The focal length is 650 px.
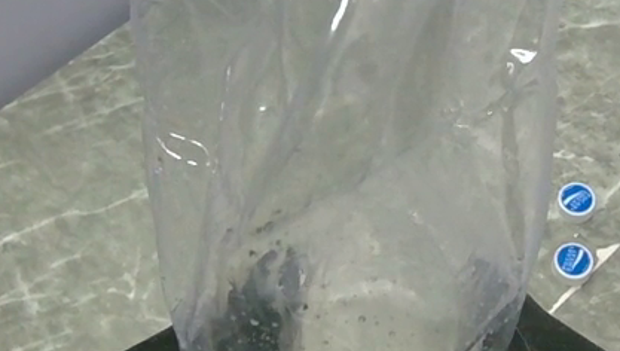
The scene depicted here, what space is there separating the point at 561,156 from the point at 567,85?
0.074 meters

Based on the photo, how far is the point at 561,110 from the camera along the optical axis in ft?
1.781

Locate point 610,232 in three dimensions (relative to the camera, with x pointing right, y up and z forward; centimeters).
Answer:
(23.9, -4.5, 48.3)

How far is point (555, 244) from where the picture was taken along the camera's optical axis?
489 millimetres

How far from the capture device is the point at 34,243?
60.5 cm

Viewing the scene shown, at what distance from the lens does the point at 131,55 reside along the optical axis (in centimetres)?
63.5

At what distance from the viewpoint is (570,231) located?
0.491 metres

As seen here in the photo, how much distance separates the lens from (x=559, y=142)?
20.86 inches

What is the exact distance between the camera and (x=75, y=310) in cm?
56.4

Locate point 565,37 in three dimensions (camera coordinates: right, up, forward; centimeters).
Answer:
(23.9, 12.9, 57.7)

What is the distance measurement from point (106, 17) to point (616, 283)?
1.863 ft

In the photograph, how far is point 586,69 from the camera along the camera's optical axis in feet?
1.820

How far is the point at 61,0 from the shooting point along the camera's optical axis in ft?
2.238

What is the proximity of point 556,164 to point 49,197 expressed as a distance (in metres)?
0.453

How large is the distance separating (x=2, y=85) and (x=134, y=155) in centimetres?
18.2

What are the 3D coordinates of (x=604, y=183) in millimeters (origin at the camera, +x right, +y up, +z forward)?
(243, -7, 502)
